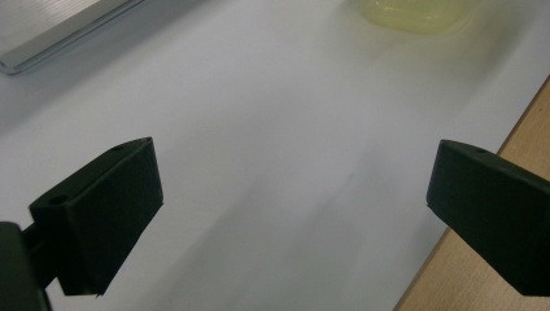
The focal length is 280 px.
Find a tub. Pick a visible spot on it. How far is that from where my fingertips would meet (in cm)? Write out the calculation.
Where the fingertips would meet: at (300, 160), depth ≈ 11.2 cm
Tub: at (417, 14), depth ≈ 18.9 cm
Ahead = object depth − fingertip depth = 18.9 − 11.2 = 7.7 cm
Right of the fingertips ≈ 8.6 cm
Down from the fingertips ≈ -9.8 cm
Total distance = √(ahead² + right² + down²) = √(7.7² + 8.6² + (-9.8)²) = 15.1 cm
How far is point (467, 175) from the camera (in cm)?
7.2
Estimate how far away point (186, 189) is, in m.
0.138
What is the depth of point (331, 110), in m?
0.156
